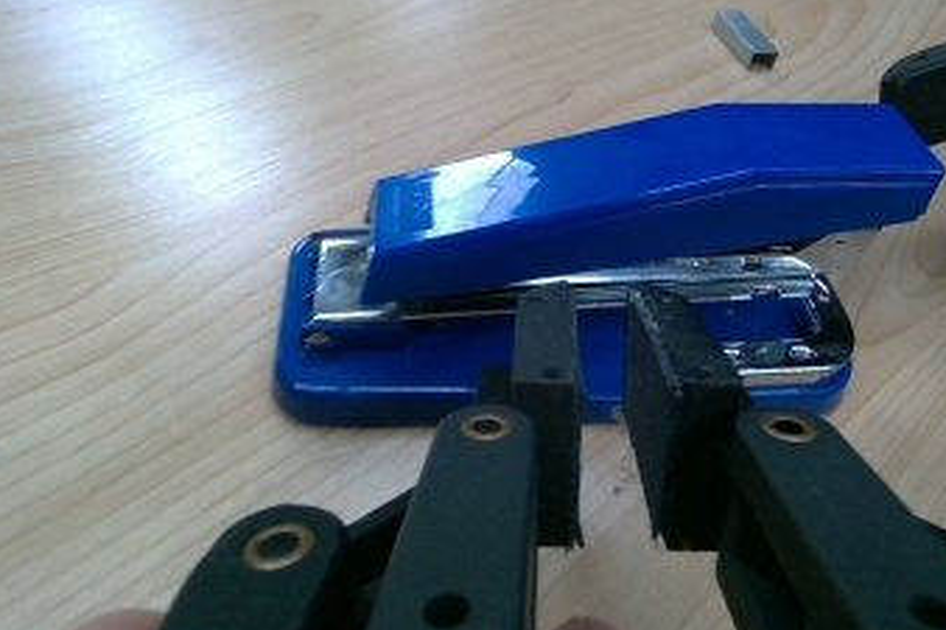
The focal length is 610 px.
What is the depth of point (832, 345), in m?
0.140
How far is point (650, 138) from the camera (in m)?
0.118
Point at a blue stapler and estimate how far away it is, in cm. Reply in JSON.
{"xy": [650, 200], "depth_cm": 10.9}
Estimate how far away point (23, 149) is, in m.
0.167
